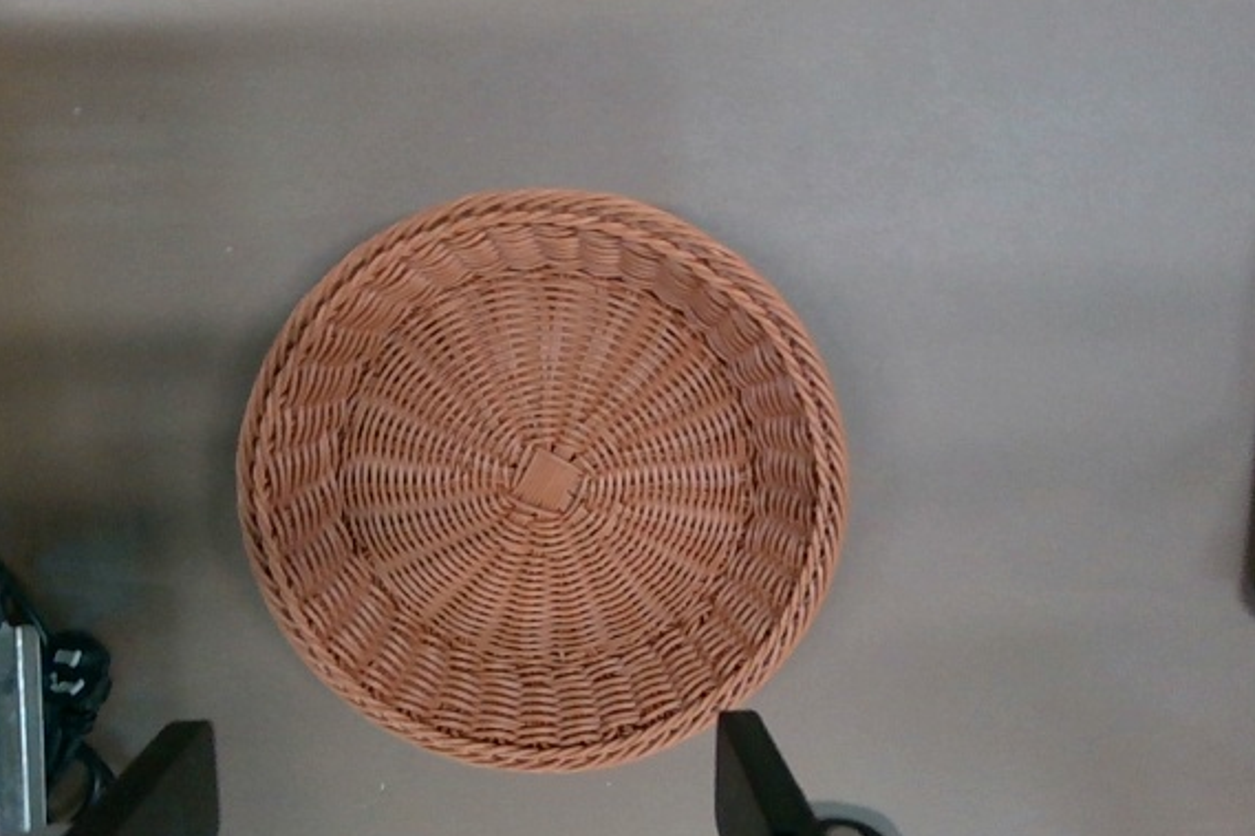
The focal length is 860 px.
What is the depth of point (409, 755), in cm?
50.4
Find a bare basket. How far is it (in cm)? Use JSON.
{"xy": [545, 479], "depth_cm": 45.4}
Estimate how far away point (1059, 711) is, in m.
0.514
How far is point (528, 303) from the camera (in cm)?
43.0
